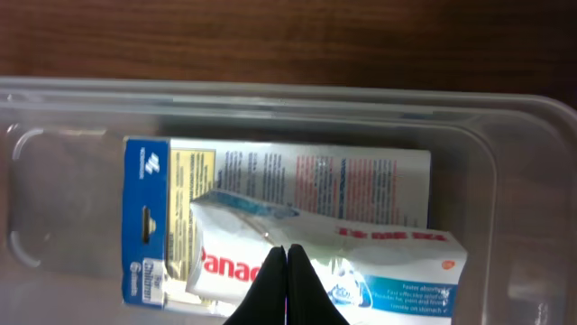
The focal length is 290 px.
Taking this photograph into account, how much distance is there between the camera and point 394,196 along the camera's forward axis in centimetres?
14.2

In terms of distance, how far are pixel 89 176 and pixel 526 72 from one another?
28.1 centimetres

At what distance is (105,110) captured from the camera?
200 mm

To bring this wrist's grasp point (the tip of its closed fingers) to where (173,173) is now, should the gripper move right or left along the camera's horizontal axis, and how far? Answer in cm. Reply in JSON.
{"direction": "left", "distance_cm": 6.1}

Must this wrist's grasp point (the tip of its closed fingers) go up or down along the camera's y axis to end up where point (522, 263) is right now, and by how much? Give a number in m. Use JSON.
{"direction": "down", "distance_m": 0.023}

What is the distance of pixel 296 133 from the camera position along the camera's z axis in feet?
0.594

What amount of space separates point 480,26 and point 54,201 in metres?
0.299

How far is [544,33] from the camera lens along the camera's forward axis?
158mm

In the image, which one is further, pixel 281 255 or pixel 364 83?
pixel 364 83

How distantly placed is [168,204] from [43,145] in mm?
125

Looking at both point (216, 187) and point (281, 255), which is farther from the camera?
point (216, 187)

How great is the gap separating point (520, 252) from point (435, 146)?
7.7 centimetres

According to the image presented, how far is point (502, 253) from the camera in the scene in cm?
16.7

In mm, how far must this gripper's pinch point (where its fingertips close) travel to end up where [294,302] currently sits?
34

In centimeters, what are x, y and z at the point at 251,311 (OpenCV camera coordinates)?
(-0.7, 2.9, 5.7)

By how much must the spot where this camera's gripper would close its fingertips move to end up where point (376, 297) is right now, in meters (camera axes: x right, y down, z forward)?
(0.036, 0.019, 0.020)

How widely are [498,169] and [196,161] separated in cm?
16.9

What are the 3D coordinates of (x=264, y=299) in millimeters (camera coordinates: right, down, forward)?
(-4, 29, 61)

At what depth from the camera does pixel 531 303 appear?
0.166 meters

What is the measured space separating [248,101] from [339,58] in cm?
6.1

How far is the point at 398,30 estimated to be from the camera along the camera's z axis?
0.556 ft

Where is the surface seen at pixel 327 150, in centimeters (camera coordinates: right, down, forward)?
(2.1, -0.5, 14.6)

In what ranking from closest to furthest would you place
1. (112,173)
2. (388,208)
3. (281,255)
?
(281,255)
(388,208)
(112,173)

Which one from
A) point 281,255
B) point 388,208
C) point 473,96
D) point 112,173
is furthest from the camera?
point 112,173

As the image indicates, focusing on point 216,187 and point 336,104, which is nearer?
point 216,187

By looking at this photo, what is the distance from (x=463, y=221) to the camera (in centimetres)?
16.9

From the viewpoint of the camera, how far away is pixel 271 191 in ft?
0.492
